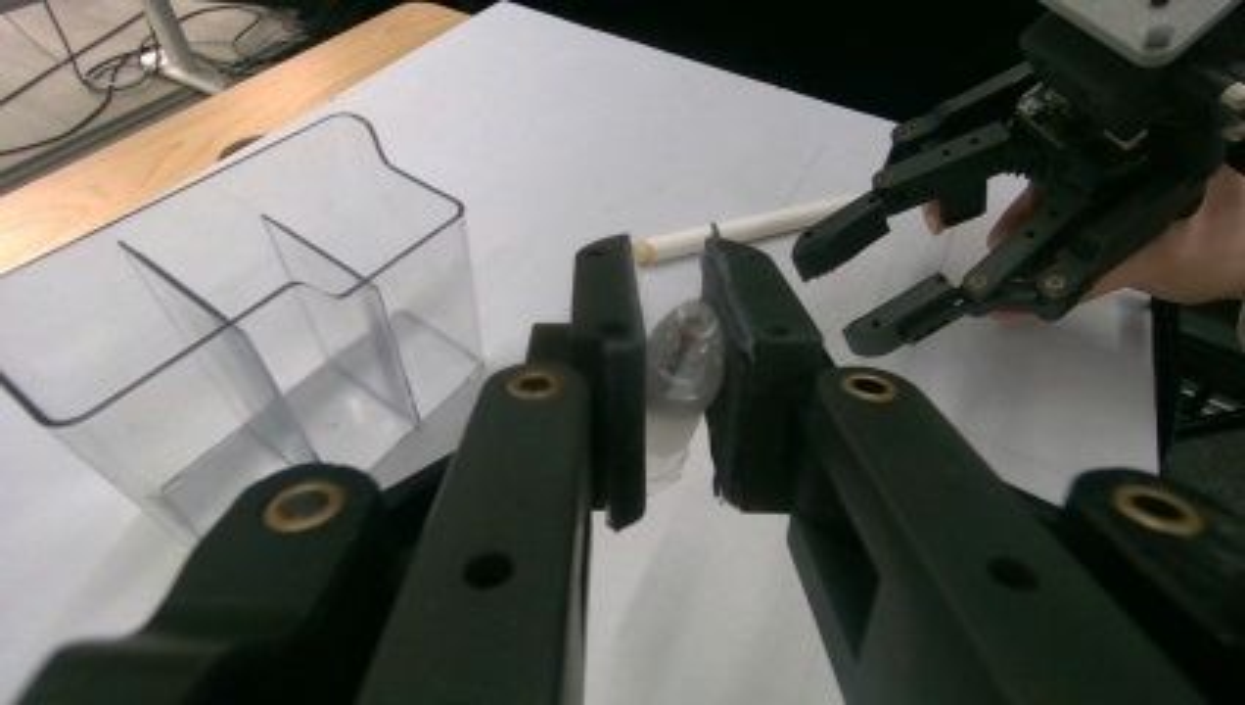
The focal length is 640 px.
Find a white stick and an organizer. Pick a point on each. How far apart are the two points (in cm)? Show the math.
White stick: pixel (679, 242), depth ≈ 33.4 cm
Organizer: pixel (239, 339), depth ≈ 16.5 cm
Difference in the image plane ≈ 14.1 cm
Depth difference = 33.4 - 16.5 = 16.9 cm
Distance = sqrt(difference in the image plane^2 + depth difference^2) = sqrt(14.1^2 + 16.9^2) = 22.0 cm
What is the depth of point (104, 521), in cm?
22.9
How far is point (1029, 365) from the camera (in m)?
0.31
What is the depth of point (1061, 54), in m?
0.20
